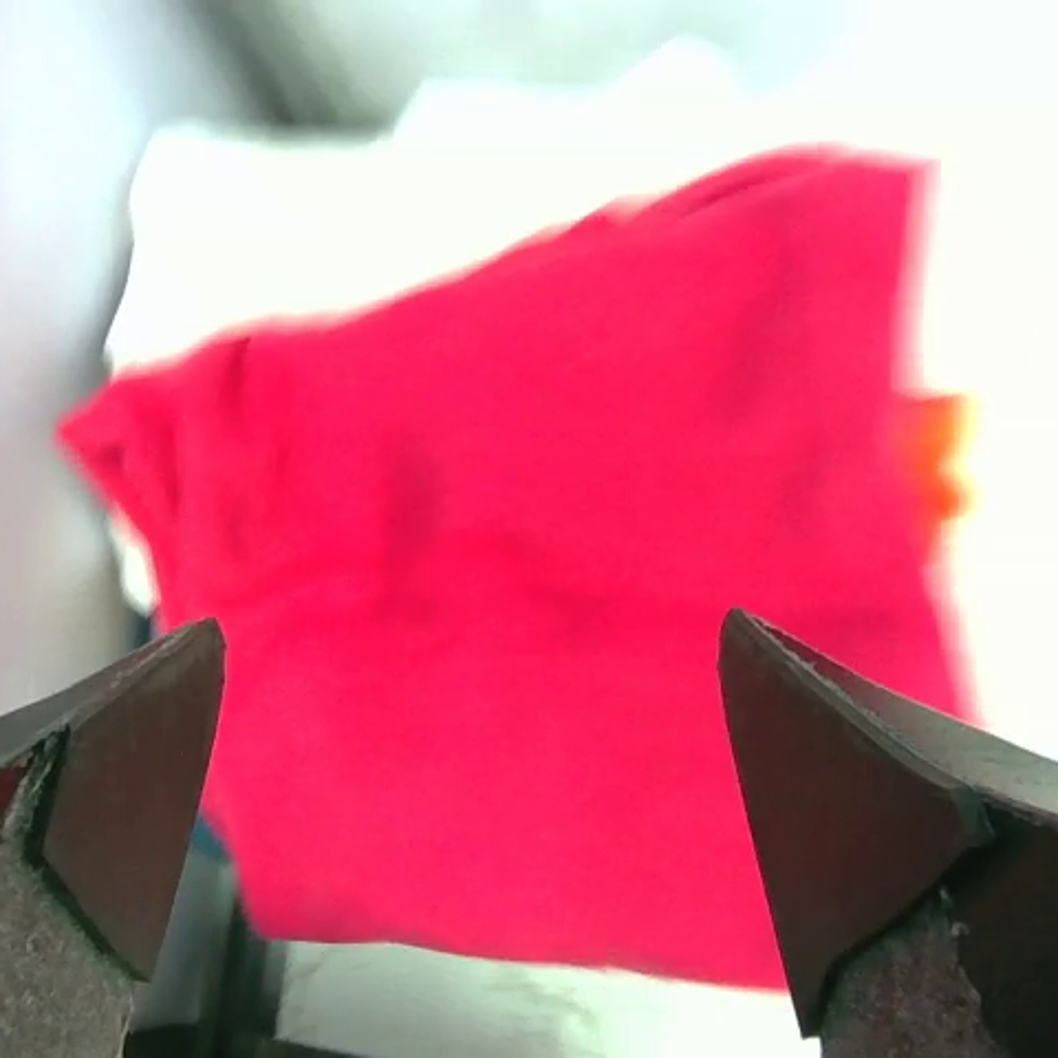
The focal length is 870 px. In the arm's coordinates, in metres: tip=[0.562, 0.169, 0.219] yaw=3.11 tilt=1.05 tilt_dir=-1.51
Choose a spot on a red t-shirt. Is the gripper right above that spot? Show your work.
Red t-shirt: pixel (530, 594)
Spot straight below the gripper: (529, 654)
Gap right in the picture ≈ 0.001 m
Gap up in the picture ≈ 0.017 m
Picture right, in the arm's axes = (cos(yaw), sin(yaw)) = (cos(3.11), sin(3.11)) = (-1.000, 0.032)
Picture up, in the arm's axes = (-sin(yaw), cos(yaw)) = (-0.032, -1.000)
Move = gap right × picture right + gap up × picture up = 0.001 × (-1.000, 0.032) + 0.017 × (-0.032, -1.000) = (-0.002, -0.017) m
Goal = tip + move = (0.562, 0.169) + (-0.002, -0.017) = (0.560, 0.152) m
Length of the move = √((-0.002)² + (-0.017)²) = 0.017 m
Lined up (within 0.02 m)? 0.017 < 0.02, so yes
